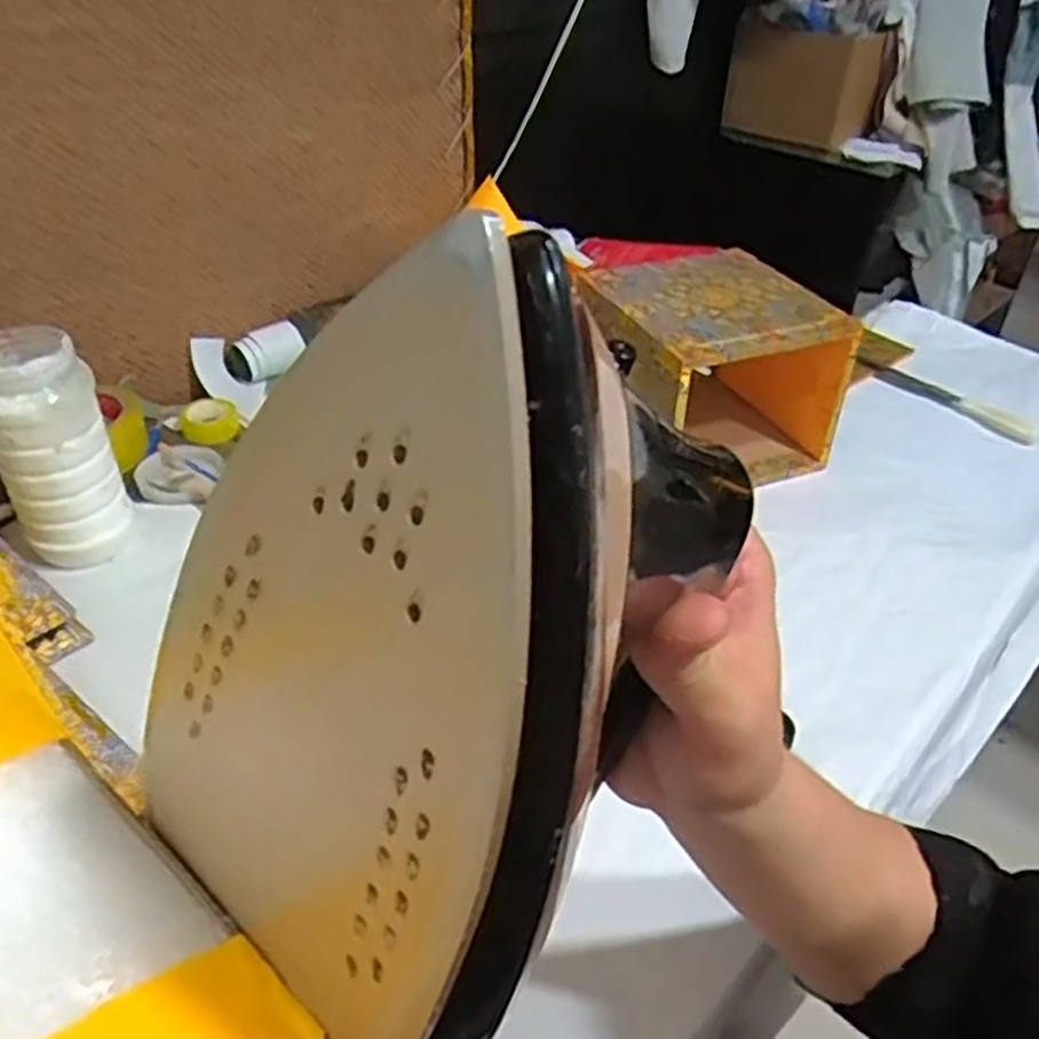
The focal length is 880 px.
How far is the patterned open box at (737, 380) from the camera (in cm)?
79.1
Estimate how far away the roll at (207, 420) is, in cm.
83.5
